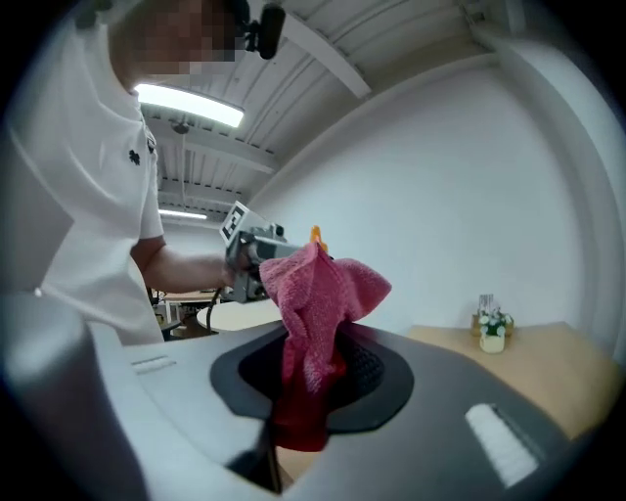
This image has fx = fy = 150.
Please report the distance between the lens and the cloth at (316, 322). [m] Tell me briefly.
Answer:
Roughly 0.09 metres.
For this image, determine the depth of the point at (305, 204). [m] Tell me briefly.
Answer:
Maybe 1.70 metres.
Distance of the point at (231, 180) from the lens, in m? Answer in a sentence.
Answer:
The depth is 2.80 metres.
Depth reading at the point at (228, 182), in m? Tell me briefly.
Answer:
About 2.85 metres.
Distance between the cloth at (316, 322) and the point at (289, 383) please
[m] Answer in a sentence.
Answer:
The distance is about 0.05 metres.
